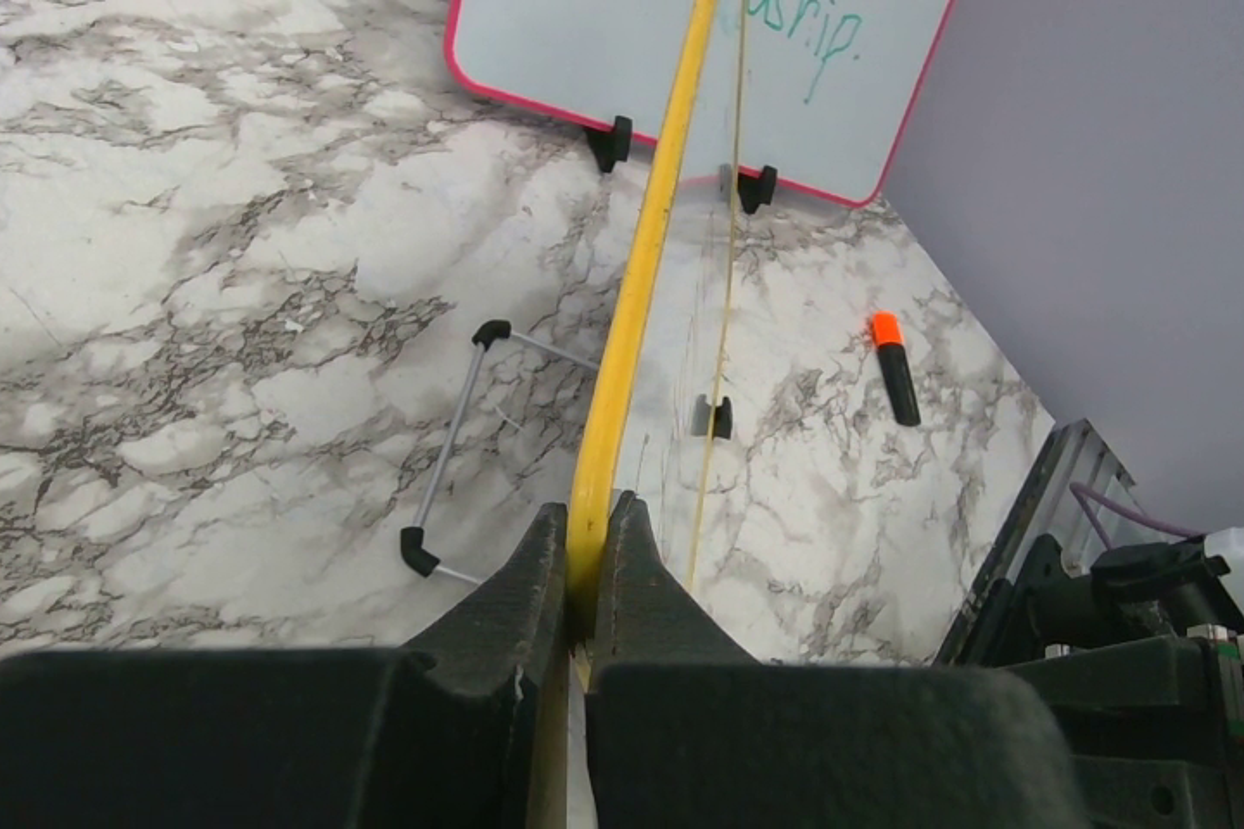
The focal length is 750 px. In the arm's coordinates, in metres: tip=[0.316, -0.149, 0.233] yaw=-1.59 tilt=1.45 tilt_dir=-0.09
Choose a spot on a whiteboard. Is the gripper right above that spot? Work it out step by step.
Whiteboard: pixel (572, 59)
Where the gripper would land: (342, 710)
Offset right in the picture: about 0.060 m
Offset up in the picture: about 0.417 m
Picture right, in the arm's axes = (cos(yaw), sin(yaw)) = (cos(-1.59), sin(-1.59)) = (-0.019, -1.000)
Picture up, in the arm's axes = (-sin(yaw), cos(yaw)) = (1.000, -0.019)
Move = offset right * picture right + offset up * picture up = 0.060 * (-0.019, -1.000) + 0.417 * (1.000, -0.019) = (0.416, -0.068) m
Target = tip + move = (0.316, -0.149) + (0.416, -0.068) = (0.732, -0.217) m
Length of the move = sqrt(0.416^2 + (-0.068)^2) = 0.422 m
Lined up (within 0.02 m)? 0.422 >= 0.02, so no
